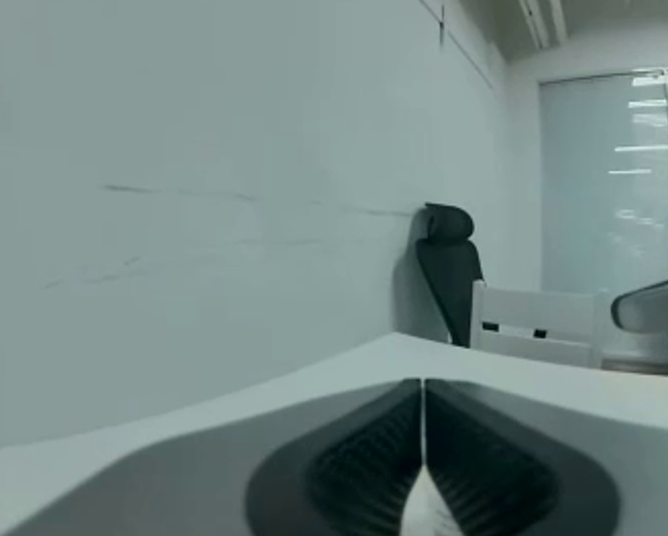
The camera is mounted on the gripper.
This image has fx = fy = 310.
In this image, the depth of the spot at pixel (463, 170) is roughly 5.1 ft.
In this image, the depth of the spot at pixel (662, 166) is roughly 4.5 ft.
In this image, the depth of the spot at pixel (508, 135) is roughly 7.2 ft.
